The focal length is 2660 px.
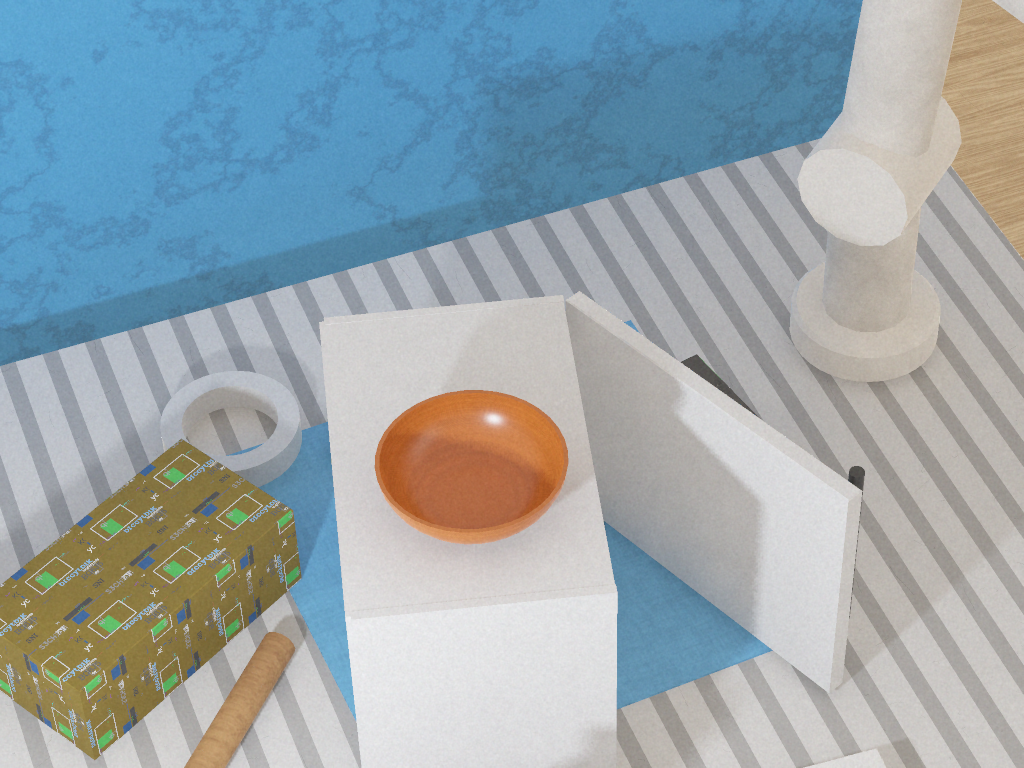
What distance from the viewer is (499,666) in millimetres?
1759

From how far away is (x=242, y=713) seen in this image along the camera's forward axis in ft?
6.22

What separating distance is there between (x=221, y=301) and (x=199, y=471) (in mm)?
393

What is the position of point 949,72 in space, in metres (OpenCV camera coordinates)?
(0.589, -0.420, 3.585)

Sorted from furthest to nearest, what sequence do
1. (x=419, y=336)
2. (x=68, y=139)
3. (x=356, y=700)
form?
(x=68, y=139) → (x=419, y=336) → (x=356, y=700)

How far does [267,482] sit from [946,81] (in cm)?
175.1

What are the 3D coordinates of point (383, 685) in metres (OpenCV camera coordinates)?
(-0.085, 0.199, 1.760)

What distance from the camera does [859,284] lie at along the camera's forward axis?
2097mm

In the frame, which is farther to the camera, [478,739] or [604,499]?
[604,499]

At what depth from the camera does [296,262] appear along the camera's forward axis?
234.9 cm

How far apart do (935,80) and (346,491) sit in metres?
0.54

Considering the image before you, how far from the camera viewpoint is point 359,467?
180.1cm

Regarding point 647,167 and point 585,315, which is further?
point 647,167

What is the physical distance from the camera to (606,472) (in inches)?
78.61

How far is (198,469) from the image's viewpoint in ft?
6.50

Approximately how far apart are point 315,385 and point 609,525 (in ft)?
0.93

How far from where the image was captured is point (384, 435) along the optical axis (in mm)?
1766
